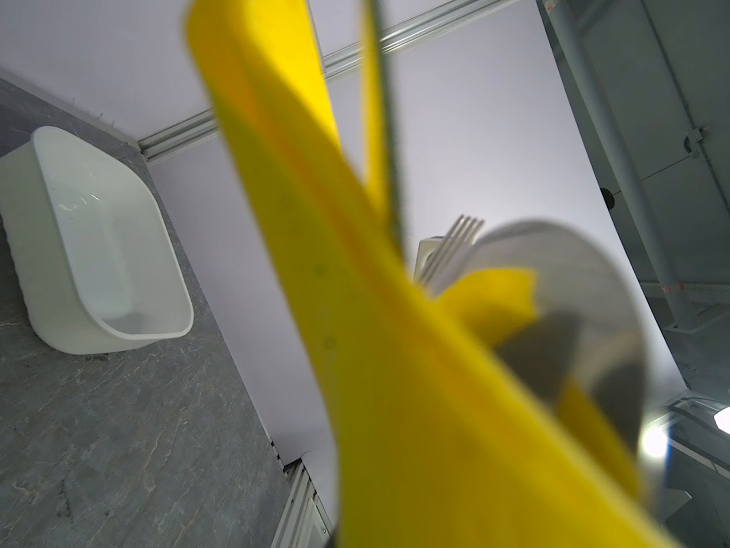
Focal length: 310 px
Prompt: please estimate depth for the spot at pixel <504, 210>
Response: 0.711 metres.

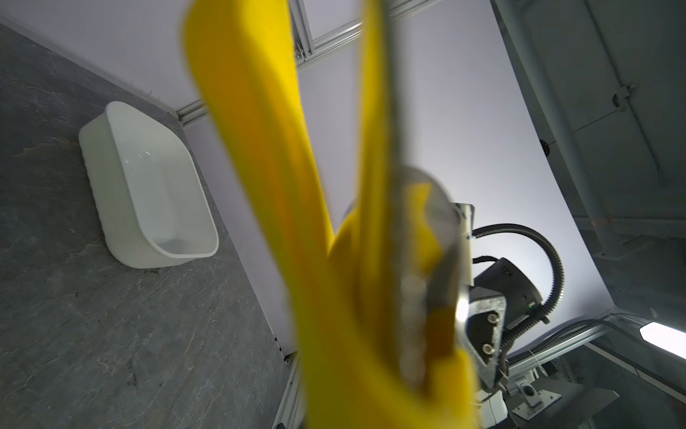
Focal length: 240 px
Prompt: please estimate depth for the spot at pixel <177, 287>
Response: 0.404 metres.

